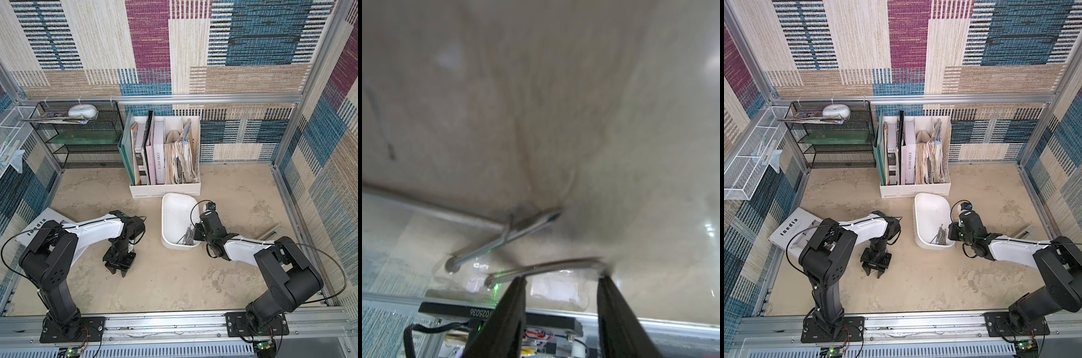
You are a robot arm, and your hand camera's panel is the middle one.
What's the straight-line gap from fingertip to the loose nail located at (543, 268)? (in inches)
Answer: 0.7 inches
